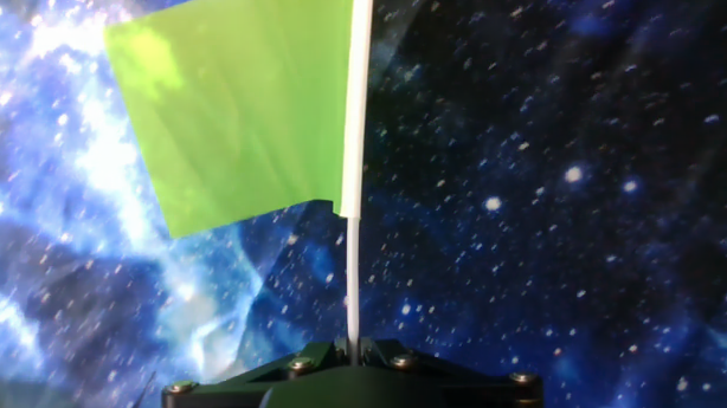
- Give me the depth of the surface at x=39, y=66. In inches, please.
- 13.2in
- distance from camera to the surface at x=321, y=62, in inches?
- 13.2in
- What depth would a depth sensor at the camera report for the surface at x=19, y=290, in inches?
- 14.1in
